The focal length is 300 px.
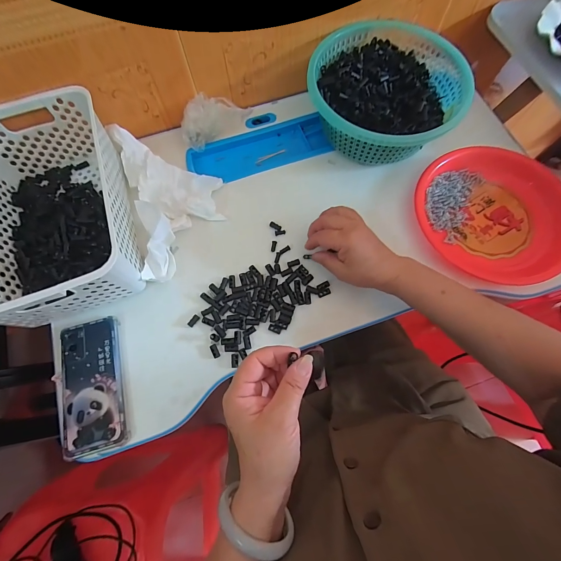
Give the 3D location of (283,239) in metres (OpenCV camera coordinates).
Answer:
(0.004, -0.063, 0.459)

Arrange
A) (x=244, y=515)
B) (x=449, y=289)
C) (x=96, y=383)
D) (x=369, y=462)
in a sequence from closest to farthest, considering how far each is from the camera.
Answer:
(x=244, y=515) < (x=369, y=462) < (x=449, y=289) < (x=96, y=383)

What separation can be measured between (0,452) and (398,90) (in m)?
1.345

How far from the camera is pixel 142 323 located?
0.417 m

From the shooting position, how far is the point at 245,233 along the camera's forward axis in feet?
1.528

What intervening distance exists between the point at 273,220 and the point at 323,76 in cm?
26.0

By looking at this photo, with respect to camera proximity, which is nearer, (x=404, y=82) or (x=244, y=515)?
(x=244, y=515)

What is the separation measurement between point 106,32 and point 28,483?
47.50 inches

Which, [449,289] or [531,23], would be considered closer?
[449,289]

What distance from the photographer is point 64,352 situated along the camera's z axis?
40.2 cm

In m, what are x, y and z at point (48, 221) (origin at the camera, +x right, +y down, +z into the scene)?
(-0.350, -0.089, 0.448)

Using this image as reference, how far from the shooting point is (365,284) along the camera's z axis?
1.250 ft

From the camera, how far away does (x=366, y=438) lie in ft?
1.078

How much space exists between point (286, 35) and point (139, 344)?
529mm

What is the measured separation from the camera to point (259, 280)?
17.07 inches

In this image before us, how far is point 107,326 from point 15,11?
1.329ft

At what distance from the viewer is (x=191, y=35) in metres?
0.438

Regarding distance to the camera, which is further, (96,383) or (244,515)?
(96,383)

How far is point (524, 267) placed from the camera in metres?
0.427

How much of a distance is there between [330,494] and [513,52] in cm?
79.6

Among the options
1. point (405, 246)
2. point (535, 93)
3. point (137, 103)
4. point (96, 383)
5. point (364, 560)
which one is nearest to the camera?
point (364, 560)

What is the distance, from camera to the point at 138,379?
1.291 ft

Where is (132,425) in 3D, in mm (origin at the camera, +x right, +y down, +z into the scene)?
(-187, 184, 375)
